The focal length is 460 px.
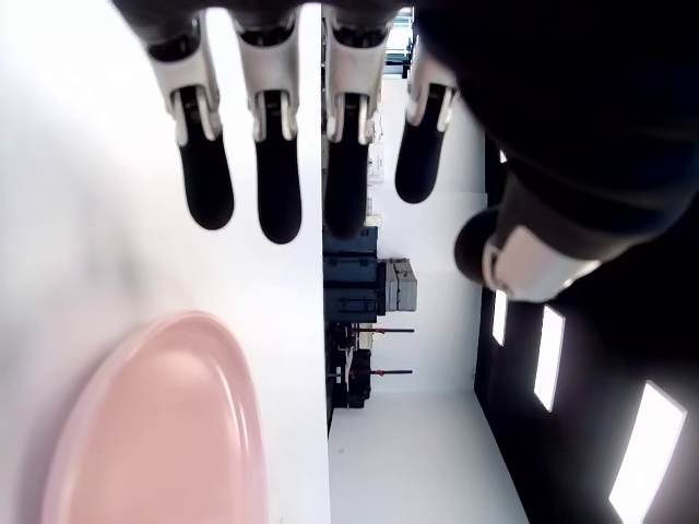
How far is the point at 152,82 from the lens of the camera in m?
0.159

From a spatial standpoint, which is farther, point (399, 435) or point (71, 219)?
point (399, 435)

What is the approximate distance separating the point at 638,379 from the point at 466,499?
66.99 inches

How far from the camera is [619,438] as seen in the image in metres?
2.359

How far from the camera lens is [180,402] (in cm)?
17.3

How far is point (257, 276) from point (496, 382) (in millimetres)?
4214

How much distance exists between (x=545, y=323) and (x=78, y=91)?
145.78 inches

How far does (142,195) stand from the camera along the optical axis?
0.159 metres

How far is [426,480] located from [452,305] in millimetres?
1774

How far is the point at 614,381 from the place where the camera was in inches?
100.14

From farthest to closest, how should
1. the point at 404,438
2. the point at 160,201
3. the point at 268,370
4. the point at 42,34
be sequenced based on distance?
the point at 404,438, the point at 268,370, the point at 160,201, the point at 42,34

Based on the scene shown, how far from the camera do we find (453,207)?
4.229m

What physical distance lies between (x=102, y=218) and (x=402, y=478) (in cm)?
382.8

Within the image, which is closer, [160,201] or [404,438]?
[160,201]

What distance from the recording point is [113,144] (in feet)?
0.444

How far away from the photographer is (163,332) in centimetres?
13.6

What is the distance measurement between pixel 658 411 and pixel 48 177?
2.732 m

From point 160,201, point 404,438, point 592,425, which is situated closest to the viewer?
point 160,201

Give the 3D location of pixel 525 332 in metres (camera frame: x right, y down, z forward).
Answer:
(1.557, 0.594, 3.727)

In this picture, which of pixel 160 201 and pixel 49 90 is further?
pixel 160 201

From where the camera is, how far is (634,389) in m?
2.345

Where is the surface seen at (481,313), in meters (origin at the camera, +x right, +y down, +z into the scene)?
(1.347, 0.499, 4.451)

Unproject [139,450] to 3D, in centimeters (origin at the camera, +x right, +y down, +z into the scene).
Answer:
(-7.4, 6.7, 13.9)
